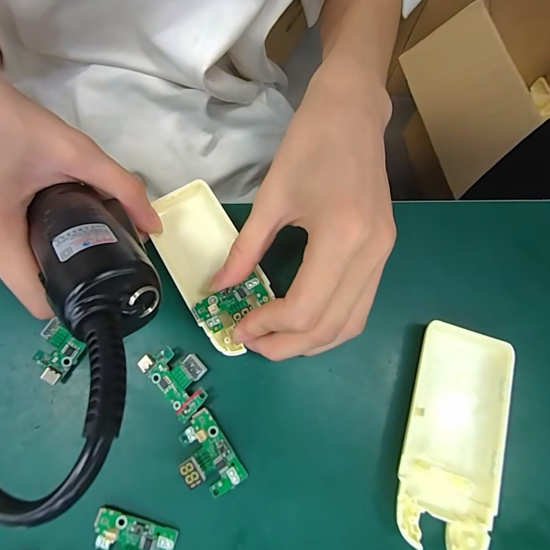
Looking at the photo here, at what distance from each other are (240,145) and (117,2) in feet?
0.479

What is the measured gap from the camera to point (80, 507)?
0.167m

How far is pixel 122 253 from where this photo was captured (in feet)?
0.449

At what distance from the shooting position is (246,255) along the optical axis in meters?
0.178

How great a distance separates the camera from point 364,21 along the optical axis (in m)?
0.213

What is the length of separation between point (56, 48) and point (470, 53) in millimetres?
810

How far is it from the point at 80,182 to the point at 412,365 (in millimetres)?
197

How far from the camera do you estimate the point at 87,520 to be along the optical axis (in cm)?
16.6

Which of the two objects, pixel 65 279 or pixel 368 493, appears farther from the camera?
pixel 368 493

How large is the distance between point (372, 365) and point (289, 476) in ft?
0.238

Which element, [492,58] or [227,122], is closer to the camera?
[227,122]

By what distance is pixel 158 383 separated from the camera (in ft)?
0.596

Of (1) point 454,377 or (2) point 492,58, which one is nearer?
(1) point 454,377

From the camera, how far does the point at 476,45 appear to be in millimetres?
725

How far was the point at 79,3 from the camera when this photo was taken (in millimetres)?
240

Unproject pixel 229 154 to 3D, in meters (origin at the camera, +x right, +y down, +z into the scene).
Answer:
(-0.046, -0.121, 0.338)

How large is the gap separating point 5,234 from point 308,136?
0.139m

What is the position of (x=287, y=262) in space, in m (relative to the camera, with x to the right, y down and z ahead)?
(0.007, -0.008, 0.202)

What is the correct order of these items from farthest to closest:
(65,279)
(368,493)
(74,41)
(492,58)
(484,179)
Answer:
1. (492,58)
2. (484,179)
3. (74,41)
4. (368,493)
5. (65,279)

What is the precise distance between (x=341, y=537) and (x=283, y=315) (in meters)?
0.116

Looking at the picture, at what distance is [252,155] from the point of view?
1.152ft

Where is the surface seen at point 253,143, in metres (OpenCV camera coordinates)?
(-0.022, -0.137, 0.348)

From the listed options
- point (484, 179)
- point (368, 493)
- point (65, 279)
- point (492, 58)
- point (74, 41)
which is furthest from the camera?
point (492, 58)
